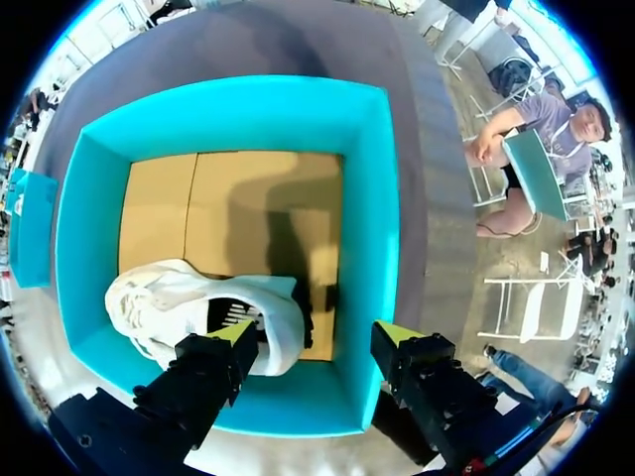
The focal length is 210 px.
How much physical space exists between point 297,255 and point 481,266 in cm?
149.7

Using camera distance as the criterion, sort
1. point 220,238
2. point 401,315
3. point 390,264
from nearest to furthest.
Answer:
point 390,264
point 220,238
point 401,315

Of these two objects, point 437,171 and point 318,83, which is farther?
point 437,171

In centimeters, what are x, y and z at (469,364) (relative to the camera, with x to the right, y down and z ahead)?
(122.3, 96.8, 111.6)

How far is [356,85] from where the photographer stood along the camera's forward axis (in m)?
0.136

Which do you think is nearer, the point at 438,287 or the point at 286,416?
the point at 286,416

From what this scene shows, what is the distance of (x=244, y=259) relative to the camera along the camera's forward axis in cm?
25.2

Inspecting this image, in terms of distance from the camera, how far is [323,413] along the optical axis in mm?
144

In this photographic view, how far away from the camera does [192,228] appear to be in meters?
0.247

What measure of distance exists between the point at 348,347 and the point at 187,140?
31.5 cm

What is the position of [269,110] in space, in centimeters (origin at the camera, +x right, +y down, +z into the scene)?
(-4.5, -12.9, 17.2)

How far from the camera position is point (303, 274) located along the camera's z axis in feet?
0.849

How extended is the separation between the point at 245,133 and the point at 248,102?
61mm

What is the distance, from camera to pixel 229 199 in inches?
10.02

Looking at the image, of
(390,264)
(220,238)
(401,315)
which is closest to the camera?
(390,264)

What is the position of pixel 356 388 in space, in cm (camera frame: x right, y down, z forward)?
(3.6, 13.0, 15.3)

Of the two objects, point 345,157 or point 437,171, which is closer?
point 345,157

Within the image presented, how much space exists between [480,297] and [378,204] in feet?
5.143

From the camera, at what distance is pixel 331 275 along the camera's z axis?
26.2cm

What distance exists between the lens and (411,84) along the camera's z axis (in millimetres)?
300

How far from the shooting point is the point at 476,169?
3.807ft

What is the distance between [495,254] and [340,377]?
5.402ft

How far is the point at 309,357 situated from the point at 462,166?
0.413m
